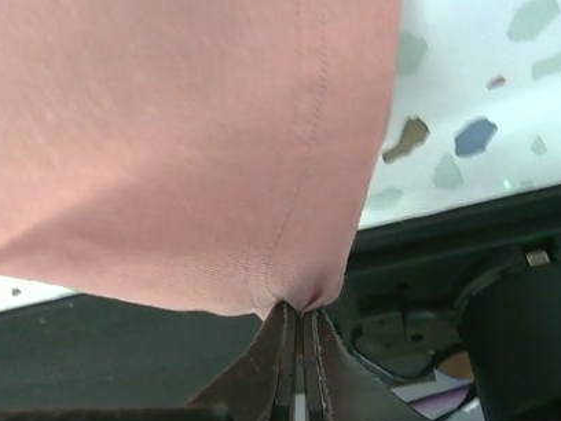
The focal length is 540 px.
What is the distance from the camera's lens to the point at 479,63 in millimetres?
156

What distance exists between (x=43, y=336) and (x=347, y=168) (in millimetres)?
168

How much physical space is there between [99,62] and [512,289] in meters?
0.153

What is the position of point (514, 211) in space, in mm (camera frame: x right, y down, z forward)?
(87, 0, 197)

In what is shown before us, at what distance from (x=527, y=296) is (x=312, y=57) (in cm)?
11.0

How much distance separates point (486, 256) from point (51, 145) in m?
0.155

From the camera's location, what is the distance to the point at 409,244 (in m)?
0.211

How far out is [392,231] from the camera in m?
0.205

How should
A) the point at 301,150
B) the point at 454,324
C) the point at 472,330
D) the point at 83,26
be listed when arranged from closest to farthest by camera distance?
1. the point at 83,26
2. the point at 301,150
3. the point at 472,330
4. the point at 454,324

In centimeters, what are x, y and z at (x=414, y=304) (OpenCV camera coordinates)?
(5.8, 4.0, 22.8)

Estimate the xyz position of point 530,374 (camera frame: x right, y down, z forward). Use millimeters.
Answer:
(80, 53, 166)

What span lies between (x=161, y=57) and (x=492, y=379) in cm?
14.5

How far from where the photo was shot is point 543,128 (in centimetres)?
17.2

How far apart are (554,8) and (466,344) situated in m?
0.117

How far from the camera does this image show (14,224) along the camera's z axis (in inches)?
7.75

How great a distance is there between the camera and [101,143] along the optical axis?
0.564 ft

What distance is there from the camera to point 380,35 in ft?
0.478

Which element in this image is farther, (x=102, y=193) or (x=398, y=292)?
(x=398, y=292)

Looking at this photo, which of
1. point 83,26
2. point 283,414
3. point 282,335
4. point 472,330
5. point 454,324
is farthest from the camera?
point 454,324

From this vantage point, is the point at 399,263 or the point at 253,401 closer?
the point at 253,401

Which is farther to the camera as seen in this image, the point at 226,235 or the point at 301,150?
the point at 226,235

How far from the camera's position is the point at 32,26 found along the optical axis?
0.147m

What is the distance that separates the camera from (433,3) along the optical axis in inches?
5.66
